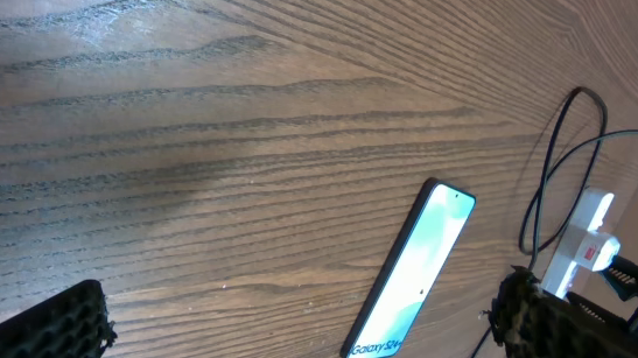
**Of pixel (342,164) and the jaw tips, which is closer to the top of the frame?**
pixel (342,164)

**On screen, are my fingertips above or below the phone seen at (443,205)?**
below

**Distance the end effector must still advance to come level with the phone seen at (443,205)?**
17.1 centimetres

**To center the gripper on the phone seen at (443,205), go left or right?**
right

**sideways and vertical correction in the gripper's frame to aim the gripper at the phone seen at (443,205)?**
11.3 centimetres right, then 7.7 centimetres down

